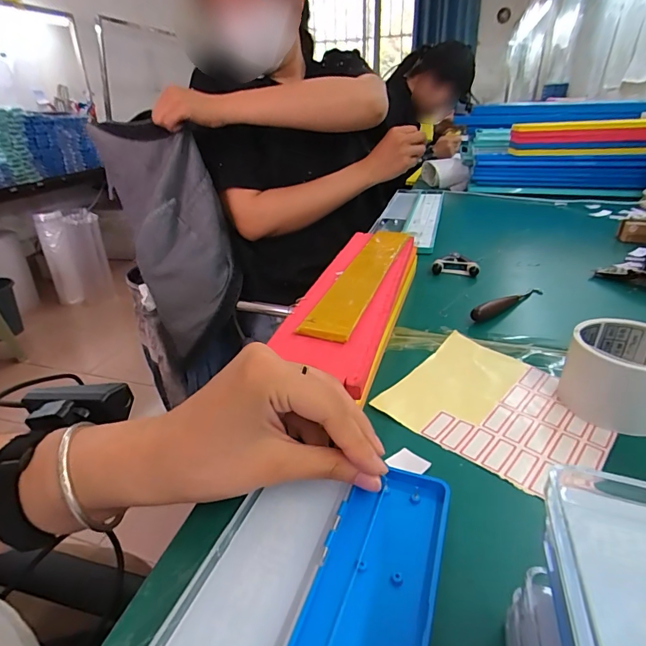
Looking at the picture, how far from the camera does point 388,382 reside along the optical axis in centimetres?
35.5

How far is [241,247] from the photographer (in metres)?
0.81

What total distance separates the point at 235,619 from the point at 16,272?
2.77 metres

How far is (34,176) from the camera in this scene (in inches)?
85.45

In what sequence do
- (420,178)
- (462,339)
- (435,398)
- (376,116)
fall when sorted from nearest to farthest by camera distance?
(435,398) → (462,339) → (376,116) → (420,178)

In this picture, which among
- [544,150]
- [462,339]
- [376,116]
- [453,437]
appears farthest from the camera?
[544,150]

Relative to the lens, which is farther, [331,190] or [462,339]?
[331,190]

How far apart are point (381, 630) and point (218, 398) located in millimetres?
133

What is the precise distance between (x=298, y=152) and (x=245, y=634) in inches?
29.13

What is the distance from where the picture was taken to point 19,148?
213.6 centimetres

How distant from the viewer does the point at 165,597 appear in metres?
0.20

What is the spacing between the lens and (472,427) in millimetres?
305

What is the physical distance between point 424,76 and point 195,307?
162.0cm

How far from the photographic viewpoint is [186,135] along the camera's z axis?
2.315ft

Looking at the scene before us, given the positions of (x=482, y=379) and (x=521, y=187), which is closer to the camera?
(x=482, y=379)

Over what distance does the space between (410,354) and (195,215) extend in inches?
19.69

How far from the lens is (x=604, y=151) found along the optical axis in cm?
96.6

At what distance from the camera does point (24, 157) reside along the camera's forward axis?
216.2cm

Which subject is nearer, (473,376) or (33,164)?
(473,376)

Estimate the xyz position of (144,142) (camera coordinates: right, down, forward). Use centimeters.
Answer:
(-29.4, -29.7, 69.7)

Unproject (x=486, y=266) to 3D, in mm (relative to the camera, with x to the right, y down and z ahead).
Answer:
(235, -81, 608)

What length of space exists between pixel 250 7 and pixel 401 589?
3.671 feet

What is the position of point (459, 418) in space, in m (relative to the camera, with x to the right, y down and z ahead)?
(0.102, 0.071, 0.314)
